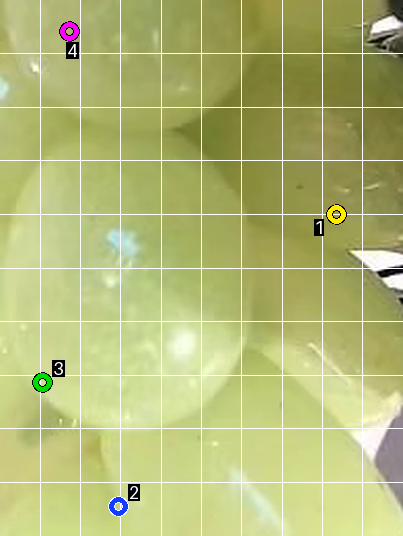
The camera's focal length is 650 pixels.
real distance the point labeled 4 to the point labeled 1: 3.7 cm.
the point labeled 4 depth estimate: 6.7 cm.
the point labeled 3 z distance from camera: 7.7 cm.
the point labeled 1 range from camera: 8.0 cm.
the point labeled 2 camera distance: 8.6 cm.
